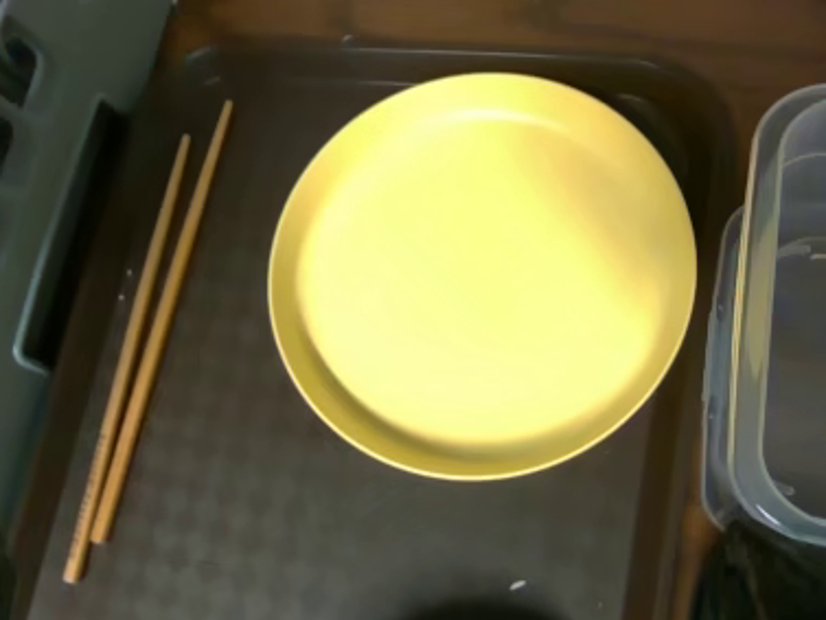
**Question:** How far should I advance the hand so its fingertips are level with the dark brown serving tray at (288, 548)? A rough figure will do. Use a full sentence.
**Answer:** In the pointing direction, the distance still to close between the jaws and the dark brown serving tray at (288, 548) is 18 centimetres.

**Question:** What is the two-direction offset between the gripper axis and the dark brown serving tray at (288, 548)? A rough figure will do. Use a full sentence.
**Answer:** In the gripper's own frame, pointing the fingers straight at the dark brown serving tray at (288, 548) calls for a shift of 3 centimetres to the left and 16 centimetres down.

